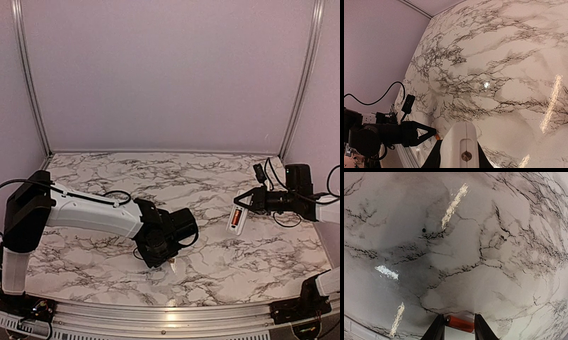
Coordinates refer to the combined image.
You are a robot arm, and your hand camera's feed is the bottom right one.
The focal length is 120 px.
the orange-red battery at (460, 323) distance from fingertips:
7 mm.
